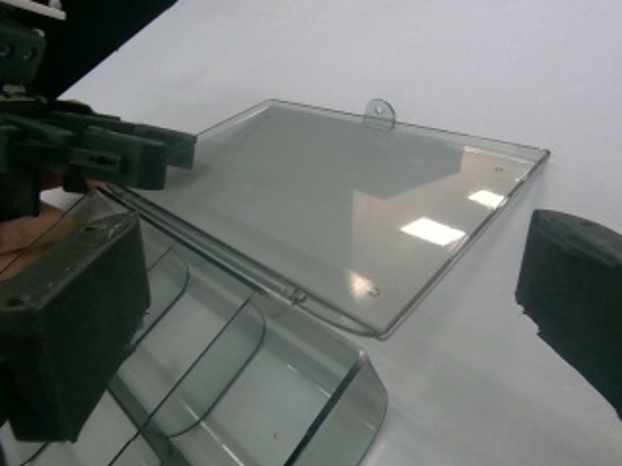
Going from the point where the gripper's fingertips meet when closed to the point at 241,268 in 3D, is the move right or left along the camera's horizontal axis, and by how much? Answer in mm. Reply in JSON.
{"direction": "left", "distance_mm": 31}

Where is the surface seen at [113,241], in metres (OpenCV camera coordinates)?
(-0.039, 0.002, 0.082)

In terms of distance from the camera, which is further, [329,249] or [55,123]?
[55,123]

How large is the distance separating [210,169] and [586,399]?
22.4 centimetres

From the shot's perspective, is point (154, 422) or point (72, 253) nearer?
point (72, 253)

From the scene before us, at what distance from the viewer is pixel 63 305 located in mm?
65

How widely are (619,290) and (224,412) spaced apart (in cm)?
14.1

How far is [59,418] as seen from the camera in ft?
0.211

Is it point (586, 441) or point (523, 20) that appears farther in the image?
point (523, 20)

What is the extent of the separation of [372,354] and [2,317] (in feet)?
0.413

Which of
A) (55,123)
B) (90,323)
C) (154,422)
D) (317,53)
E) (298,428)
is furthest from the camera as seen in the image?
(317,53)

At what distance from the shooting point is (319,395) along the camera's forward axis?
6.17 inches

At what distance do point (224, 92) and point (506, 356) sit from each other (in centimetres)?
27.6

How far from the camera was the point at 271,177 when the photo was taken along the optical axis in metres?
0.245

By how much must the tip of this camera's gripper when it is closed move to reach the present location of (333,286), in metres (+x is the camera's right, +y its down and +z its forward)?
(0.003, 0.015, 0.072)

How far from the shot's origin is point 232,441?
15.7cm

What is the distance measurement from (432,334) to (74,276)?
125 millimetres

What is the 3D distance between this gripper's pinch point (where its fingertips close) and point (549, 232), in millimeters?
50

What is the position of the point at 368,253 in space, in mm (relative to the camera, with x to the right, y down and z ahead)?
(25, 9, 189)

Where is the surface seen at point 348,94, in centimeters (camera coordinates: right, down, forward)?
(2.4, -8.9, 27.0)

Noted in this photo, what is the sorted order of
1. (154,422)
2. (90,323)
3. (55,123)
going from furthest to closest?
(55,123) > (154,422) > (90,323)

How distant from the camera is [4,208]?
0.232 meters

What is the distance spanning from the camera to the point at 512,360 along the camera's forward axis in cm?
14.2

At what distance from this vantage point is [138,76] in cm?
41.2

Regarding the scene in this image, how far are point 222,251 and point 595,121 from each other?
174mm

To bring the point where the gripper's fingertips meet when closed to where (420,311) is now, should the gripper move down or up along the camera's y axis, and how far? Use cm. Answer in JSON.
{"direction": "down", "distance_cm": 2.2}

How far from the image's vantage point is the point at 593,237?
79mm
